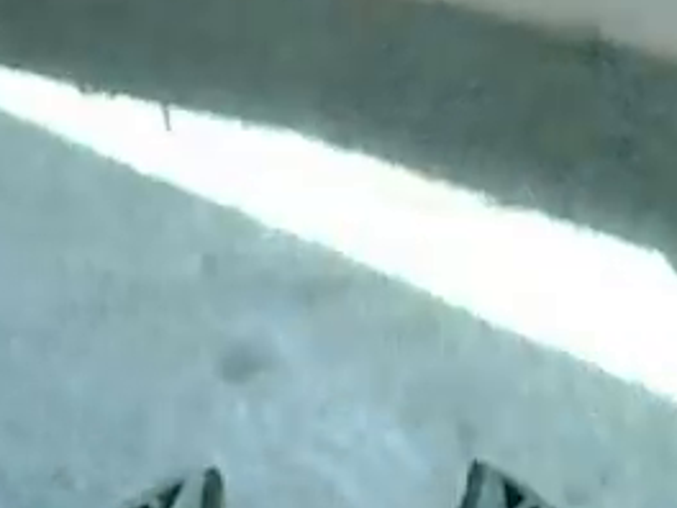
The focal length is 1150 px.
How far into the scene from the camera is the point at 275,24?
0.527 meters

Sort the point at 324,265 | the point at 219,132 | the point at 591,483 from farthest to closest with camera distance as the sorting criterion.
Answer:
the point at 219,132 > the point at 324,265 > the point at 591,483

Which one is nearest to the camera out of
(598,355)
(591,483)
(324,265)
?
(591,483)

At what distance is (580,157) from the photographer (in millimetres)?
438

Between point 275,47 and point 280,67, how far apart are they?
1.7 centimetres

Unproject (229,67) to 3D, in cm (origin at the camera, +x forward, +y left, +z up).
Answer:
(50.5, 4.8, 8.1)

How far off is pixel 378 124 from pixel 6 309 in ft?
0.535

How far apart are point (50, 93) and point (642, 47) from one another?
253 mm

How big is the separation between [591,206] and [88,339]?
0.604 feet

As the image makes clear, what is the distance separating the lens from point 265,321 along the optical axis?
1.289 ft

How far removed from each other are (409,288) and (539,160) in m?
0.082

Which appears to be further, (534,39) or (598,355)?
(534,39)

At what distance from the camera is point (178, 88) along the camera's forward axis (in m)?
0.498

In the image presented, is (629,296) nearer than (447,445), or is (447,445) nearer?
(447,445)

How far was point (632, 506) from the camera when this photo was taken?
0.327 meters

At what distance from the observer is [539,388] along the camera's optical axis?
1.183 feet

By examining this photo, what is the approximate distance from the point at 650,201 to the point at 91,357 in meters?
0.204

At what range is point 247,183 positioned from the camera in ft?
1.468

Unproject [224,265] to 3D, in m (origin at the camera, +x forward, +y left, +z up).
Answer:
(0.416, 0.041, -0.004)

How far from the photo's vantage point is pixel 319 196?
43.8 cm

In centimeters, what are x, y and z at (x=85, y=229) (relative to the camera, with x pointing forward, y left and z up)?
(43.8, 9.6, 0.9)

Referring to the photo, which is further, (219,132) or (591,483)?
(219,132)

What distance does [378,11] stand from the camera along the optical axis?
0.525 m
